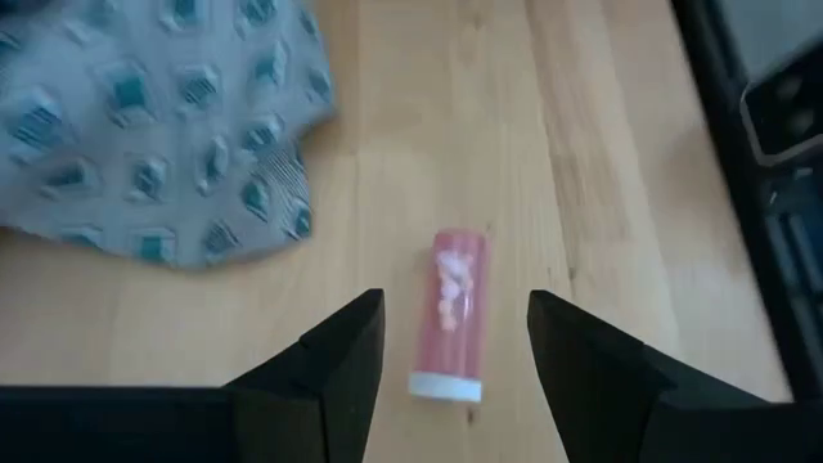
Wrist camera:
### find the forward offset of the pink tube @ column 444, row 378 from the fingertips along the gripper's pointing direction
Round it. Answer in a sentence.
In the pointing direction, the distance still to close between the jaws and the pink tube @ column 444, row 378 is 3 cm.

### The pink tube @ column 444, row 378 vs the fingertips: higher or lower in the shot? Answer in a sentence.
The pink tube @ column 444, row 378 is lower in the shot.

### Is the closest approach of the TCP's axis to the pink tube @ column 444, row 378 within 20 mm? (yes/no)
no

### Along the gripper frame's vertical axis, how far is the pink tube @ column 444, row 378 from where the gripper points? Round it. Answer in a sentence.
In the gripper's own frame, the vertical correction needed to align with the pink tube @ column 444, row 378 is 4 cm down.

